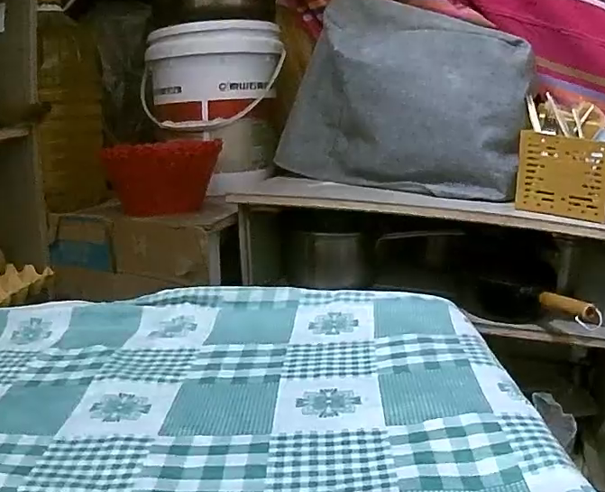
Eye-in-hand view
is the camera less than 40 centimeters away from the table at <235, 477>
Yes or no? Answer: Yes
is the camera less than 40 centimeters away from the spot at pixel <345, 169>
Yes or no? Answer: No
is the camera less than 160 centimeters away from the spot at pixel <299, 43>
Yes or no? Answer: Yes
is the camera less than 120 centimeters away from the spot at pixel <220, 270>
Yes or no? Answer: Yes
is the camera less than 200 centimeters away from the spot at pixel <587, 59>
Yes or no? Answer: Yes
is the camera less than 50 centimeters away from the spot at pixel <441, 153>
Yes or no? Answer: No
